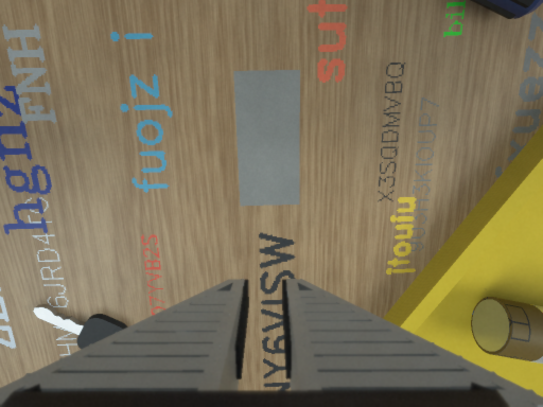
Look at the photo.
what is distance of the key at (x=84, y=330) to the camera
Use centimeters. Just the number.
17.2
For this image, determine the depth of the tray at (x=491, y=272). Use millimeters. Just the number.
170
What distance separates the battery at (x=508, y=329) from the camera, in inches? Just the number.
6.0
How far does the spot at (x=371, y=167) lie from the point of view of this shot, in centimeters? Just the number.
15.7
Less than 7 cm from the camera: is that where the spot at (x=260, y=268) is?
No.
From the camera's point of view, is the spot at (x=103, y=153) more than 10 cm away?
Yes.
